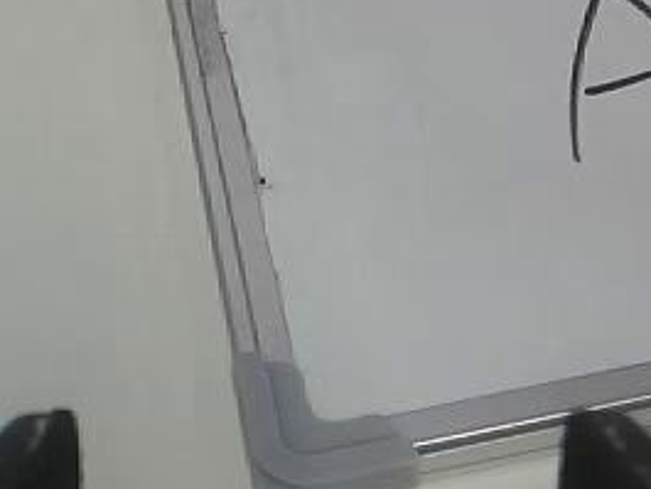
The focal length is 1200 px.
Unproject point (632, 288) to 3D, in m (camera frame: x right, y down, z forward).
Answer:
(0.095, 0.013, 0.382)

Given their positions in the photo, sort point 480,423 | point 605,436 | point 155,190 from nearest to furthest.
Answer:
point 605,436
point 480,423
point 155,190

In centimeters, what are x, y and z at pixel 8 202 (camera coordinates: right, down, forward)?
(-11.1, -1.5, 41.9)

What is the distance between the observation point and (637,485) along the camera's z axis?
0.330 feet

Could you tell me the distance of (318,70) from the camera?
44.2 cm

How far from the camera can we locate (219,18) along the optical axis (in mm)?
461

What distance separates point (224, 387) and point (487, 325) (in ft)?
0.273

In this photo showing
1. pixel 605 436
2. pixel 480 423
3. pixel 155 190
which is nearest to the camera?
pixel 605 436

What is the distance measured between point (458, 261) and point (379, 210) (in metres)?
0.033

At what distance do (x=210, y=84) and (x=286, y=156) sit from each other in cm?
4.6

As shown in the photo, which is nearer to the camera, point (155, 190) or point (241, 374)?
point (241, 374)

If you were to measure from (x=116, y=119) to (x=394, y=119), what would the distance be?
0.102 metres

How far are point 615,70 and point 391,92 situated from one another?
0.080 meters

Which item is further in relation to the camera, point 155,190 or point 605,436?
point 155,190

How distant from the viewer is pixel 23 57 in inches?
18.10

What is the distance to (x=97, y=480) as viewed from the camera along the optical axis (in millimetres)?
358

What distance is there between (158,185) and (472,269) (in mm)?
114

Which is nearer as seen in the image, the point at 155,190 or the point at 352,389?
the point at 352,389

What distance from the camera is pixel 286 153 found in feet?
1.380

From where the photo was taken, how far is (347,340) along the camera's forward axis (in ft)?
1.235

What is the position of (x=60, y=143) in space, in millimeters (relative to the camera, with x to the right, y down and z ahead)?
(-96, -37, 434)

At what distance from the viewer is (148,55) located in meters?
0.457

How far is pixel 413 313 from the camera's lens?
15.00 inches
